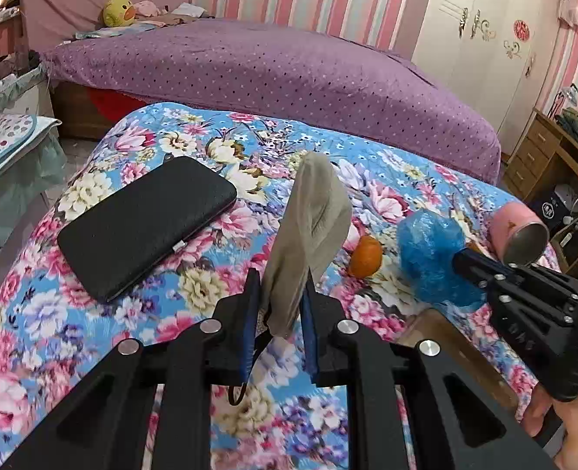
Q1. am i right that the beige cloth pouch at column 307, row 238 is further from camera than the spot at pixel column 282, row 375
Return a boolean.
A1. false

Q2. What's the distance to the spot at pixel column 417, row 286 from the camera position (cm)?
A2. I'd estimate 19.9 centimetres.

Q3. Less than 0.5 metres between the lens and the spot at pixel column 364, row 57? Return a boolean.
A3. false

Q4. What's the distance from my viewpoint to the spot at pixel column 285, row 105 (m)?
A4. About 0.807 metres from the camera.

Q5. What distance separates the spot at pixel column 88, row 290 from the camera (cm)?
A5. It's roughly 14.3 centimetres from the lens.

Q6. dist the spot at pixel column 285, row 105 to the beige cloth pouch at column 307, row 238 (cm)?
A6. It's about 82.1 centimetres.

